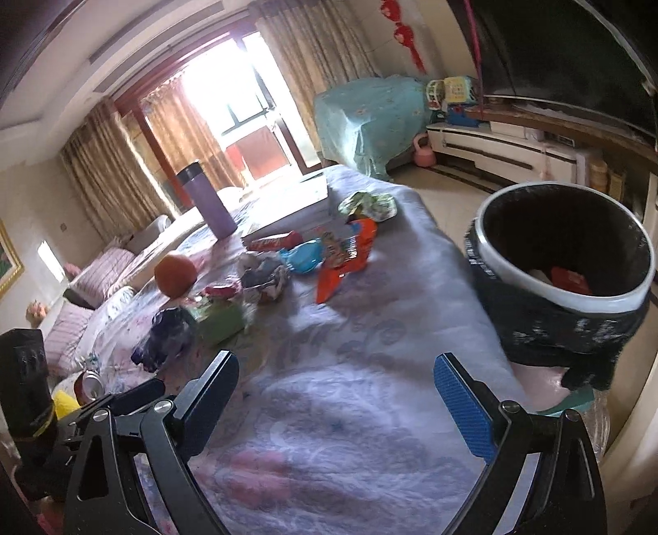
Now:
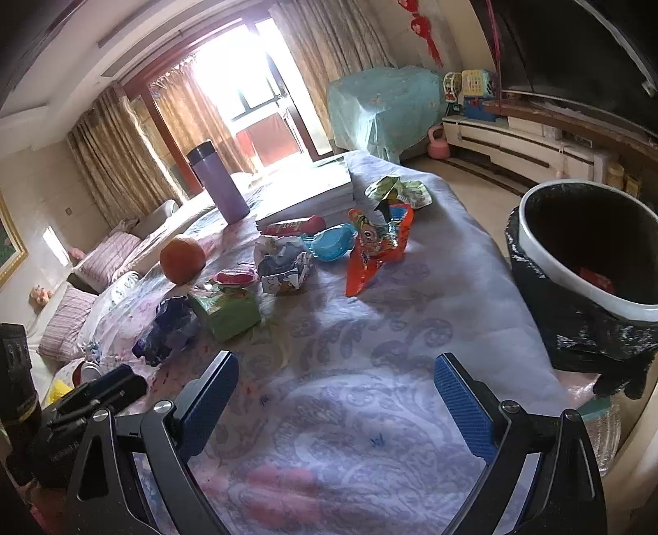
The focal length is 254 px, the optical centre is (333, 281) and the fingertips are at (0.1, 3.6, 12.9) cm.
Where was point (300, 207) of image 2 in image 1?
[281, 223]
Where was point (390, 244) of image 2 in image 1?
[350, 256]
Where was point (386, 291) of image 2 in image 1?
[350, 297]
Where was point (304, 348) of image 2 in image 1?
[280, 349]
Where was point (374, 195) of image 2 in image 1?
[346, 210]
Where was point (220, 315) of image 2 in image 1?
[208, 323]
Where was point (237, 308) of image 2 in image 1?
[223, 317]
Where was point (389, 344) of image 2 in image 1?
[350, 343]
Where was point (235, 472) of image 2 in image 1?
[220, 458]
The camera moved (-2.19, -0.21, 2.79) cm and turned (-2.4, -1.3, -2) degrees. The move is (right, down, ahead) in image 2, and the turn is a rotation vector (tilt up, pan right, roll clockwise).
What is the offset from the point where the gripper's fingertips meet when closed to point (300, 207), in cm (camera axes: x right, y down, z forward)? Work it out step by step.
Same point in image 1: (281, 223)
Lens distortion: too large to triangulate
Depth: about 35.3 cm
Right of the camera: about -4.7 cm
Down from the camera: about -10.7 cm
From the fingertips = (right, down, depth) - fingertips = (-4.7, -10.7, 35.3) - (0.1, 3.6, 12.9) = (-4.8, -14.3, 22.4) cm
Between the fingers? no
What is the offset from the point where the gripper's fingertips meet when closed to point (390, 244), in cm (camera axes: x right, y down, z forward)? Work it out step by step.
Same point in image 1: (350, 256)
Lens distortion: small
Corrected for the turn = (350, 256) rotated by (2.4, 1.3, 2) degrees = (357, 246)
Parallax in x = 357 - 390 = -33 px
Pixels from centre = 357 - 333 = 24 px
Depth = (focal length * move right - pixels from centre * move ahead) / parallax = (254 * (-2.19) - 24 * 2.79) / (-33) = (-556.26 - 66.96) / (-33) = -623.22 / (-33) = 18.9 cm
Right of the camera: about 4.4 cm
Down from the camera: about -2.9 cm
From the fingertips = (right, down, depth) - fingertips = (4.4, -2.9, 18.9) - (0.1, 3.6, 12.9) = (4.3, -6.5, 6.0) cm
Between the fingers? no
